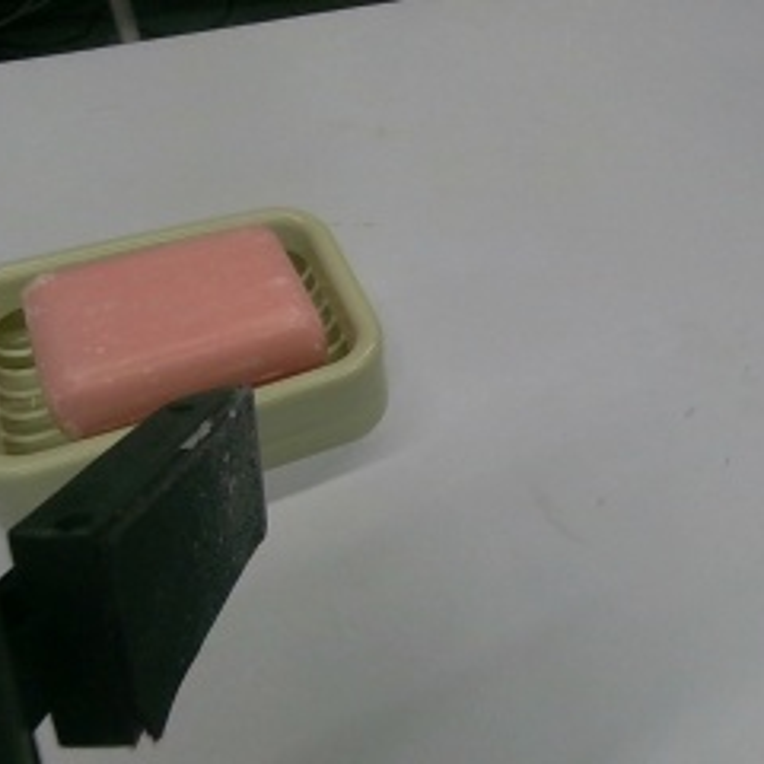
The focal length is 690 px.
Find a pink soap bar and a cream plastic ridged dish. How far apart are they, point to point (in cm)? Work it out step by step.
Pink soap bar: at (176, 319), depth ≈ 19.7 cm
Cream plastic ridged dish: at (319, 405), depth ≈ 21.1 cm
Gap in the image plane ≈ 4.6 cm
Depth gap = 21.1 - 19.7 = 1.4 cm
Distance = √(gap in the image plane² + depth gap²) = √(4.6² + 1.4²) = 4.8 cm
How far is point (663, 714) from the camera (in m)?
0.190
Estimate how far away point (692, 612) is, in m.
0.209
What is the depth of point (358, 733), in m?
0.178
